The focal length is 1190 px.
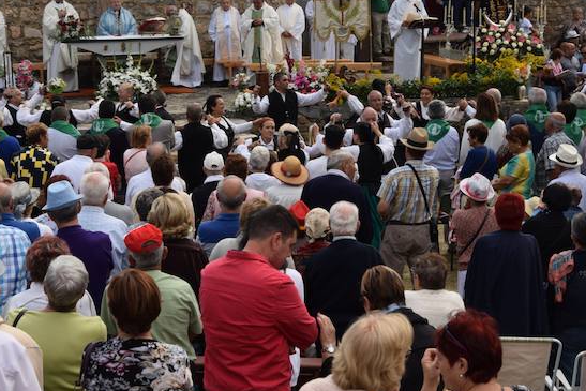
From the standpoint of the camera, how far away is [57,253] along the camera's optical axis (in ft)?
18.2

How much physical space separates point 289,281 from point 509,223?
221 cm

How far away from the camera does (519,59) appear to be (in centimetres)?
1758

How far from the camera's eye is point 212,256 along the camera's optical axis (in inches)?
264

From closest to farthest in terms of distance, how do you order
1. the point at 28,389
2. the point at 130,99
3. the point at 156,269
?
1. the point at 28,389
2. the point at 156,269
3. the point at 130,99

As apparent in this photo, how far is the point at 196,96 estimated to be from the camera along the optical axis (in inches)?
706

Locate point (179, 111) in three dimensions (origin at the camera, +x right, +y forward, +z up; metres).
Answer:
(-1.59, 16.68, 1.17)

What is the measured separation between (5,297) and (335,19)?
482 inches

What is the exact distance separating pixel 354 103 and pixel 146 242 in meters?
8.27

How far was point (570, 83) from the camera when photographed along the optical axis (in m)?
16.3

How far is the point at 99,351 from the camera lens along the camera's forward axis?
4.45m

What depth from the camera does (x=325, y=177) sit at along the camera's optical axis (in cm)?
835

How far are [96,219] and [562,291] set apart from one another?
277 centimetres

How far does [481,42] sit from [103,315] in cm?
1318

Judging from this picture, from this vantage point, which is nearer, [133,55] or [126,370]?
[126,370]

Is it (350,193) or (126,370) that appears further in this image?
(350,193)

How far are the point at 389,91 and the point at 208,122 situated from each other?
276 centimetres

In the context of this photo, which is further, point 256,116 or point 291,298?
point 256,116

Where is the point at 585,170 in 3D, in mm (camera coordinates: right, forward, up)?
(2599, 10581, 219)

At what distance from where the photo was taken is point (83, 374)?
4457mm

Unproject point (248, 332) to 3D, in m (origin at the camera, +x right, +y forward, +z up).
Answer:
(-0.19, 4.99, -0.57)

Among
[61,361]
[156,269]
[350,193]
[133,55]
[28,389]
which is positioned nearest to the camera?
[28,389]

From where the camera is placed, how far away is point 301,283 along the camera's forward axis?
5.90 metres
